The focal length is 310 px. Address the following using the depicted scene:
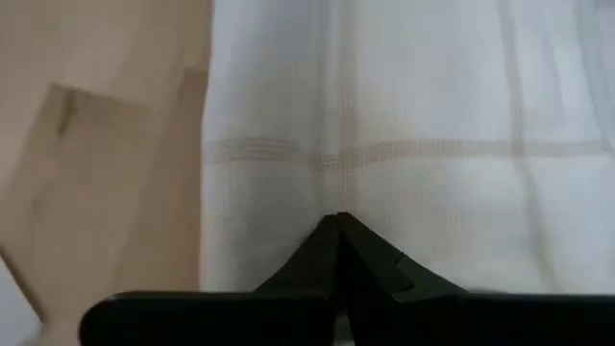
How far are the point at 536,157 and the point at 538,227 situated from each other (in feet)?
0.089

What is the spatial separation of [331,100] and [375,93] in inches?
0.69

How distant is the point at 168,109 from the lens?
4.48 inches

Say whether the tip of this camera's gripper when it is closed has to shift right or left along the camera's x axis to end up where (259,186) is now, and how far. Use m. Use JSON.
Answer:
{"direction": "left", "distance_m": 0.027}

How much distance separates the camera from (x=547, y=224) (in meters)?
0.117

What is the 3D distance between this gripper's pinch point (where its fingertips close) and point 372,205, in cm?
1.5

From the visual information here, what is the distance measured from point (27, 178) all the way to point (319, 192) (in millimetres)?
98

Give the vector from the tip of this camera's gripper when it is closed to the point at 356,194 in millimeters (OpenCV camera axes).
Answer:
(7, -12, 3)

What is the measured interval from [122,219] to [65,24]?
7.5 cm

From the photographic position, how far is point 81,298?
9.8cm

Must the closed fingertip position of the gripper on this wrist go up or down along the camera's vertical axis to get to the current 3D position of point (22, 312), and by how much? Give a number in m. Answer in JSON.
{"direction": "down", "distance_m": 0.023}

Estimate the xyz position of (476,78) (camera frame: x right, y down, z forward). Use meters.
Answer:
(0.067, -0.039, 0.124)

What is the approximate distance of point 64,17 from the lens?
0.113 m

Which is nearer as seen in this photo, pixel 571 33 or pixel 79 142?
pixel 79 142

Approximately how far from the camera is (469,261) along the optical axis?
11.3 cm

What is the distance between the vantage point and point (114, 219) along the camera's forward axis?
104 millimetres

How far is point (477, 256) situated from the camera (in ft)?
0.372

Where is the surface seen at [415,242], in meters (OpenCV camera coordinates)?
(0.038, 0.024, 0.112)

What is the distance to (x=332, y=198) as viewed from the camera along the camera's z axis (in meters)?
0.112

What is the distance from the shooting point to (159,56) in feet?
0.383

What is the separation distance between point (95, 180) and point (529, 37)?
177 mm

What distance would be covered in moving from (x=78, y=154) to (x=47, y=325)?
0.180 feet

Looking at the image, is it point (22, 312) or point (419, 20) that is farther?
point (419, 20)

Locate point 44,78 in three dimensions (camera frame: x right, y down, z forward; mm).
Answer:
(-93, -34, 108)
